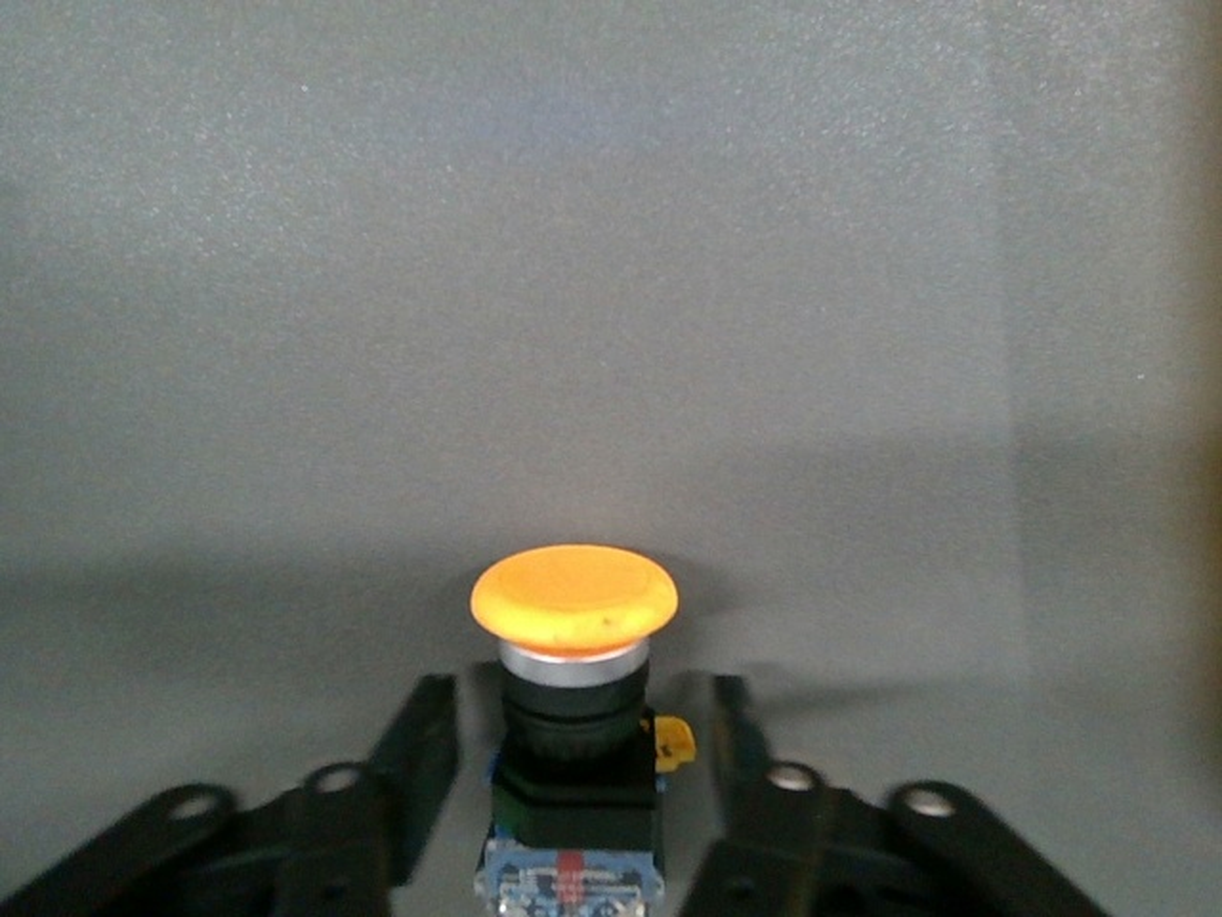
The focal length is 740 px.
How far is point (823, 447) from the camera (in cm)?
15.7
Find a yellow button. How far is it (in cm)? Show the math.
Position in the image: (562, 600)
Edge pixels: (472, 600), (676, 600)
Apparent size = 676 - 472 = 204 px
True size ≈ 3.9 cm
Depth = focal length × true size / apparent size = 740 × 3.9 / 204 = 14.1 cm
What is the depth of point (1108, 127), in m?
0.144
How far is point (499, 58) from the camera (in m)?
0.144
